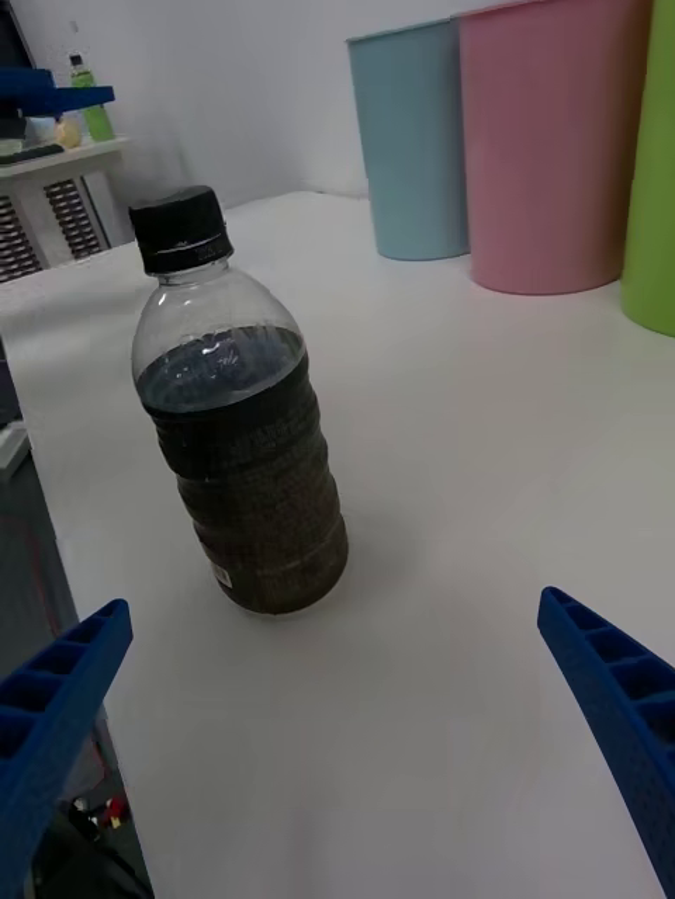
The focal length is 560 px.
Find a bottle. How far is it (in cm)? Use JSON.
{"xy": [225, 385], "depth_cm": 19.3}
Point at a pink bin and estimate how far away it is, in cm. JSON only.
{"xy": [551, 117], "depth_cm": 42.1}
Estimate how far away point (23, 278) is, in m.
0.899
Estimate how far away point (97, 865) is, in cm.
54.7
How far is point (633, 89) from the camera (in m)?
0.408
